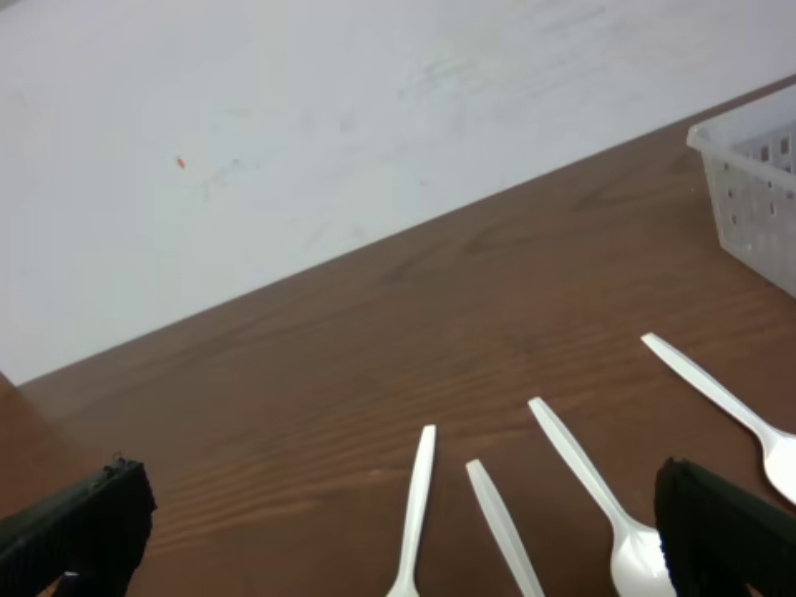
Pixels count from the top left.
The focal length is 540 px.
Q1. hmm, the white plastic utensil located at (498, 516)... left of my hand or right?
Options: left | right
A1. right

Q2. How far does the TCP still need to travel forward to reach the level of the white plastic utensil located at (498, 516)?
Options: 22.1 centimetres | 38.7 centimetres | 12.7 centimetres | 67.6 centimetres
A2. 12.7 centimetres

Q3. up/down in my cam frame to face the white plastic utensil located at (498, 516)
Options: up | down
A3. down

